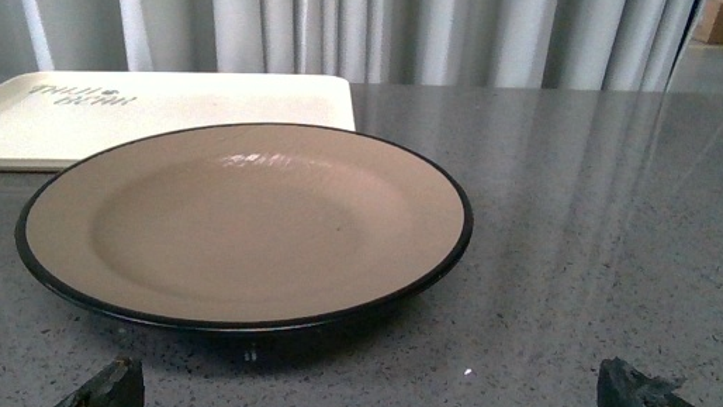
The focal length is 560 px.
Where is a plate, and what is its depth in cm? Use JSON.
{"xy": [232, 228], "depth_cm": 32.5}
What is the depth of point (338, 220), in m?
0.322
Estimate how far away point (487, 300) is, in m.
0.298
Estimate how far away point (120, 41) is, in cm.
71.6
